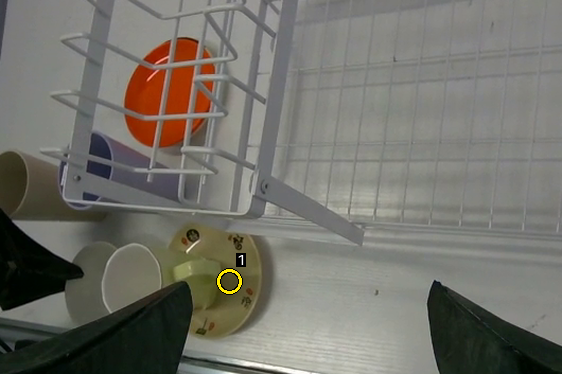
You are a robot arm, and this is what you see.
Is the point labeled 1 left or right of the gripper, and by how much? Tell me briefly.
Probably 10.9 centimeters left.
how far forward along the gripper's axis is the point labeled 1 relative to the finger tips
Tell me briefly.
Estimated 20.7 centimeters.
